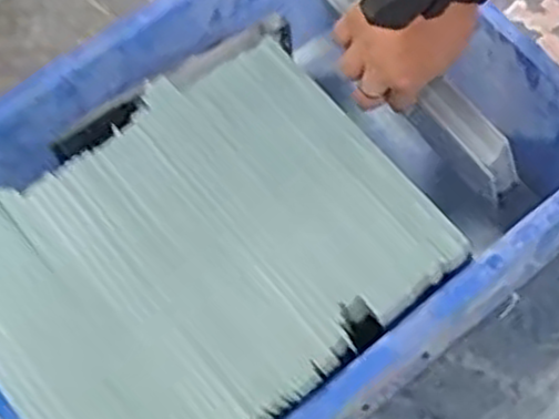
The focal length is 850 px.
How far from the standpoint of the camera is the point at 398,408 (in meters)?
0.73

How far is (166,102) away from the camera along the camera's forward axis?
25.45 inches

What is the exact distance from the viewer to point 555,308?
74.4cm

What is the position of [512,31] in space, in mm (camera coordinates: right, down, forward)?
(183, -140, 654)

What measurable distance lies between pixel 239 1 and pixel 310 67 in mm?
146

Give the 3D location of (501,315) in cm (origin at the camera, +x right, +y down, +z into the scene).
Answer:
(20.0, 9.5, 74.8)

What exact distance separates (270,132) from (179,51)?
0.452 ft

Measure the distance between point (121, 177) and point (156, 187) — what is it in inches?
1.01

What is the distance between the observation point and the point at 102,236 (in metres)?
0.63

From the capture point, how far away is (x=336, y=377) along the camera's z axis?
1.874ft

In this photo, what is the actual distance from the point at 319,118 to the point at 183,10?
0.15 meters

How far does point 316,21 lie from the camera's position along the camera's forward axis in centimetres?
85.6

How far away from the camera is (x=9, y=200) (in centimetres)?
62.2

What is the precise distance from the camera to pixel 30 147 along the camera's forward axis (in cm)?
72.2

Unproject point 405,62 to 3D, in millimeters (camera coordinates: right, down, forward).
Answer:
(88, -102, 589)

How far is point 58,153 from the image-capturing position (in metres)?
0.70
